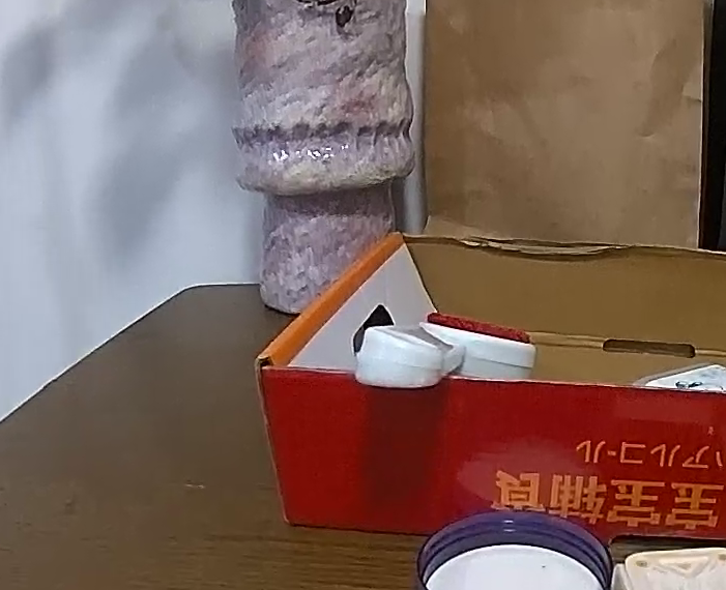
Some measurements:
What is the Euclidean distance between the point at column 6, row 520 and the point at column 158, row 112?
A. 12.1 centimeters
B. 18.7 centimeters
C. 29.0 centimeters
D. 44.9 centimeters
D. 44.9 centimeters
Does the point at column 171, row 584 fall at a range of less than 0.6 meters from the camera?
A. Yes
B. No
A. Yes
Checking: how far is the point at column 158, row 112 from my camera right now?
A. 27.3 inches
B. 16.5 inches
A. 27.3 inches
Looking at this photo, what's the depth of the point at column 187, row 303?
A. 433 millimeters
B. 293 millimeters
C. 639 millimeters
C. 639 millimeters
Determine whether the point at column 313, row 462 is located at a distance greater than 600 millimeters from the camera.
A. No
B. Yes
A. No
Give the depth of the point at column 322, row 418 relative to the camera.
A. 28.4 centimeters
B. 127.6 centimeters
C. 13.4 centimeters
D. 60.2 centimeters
A. 28.4 centimeters
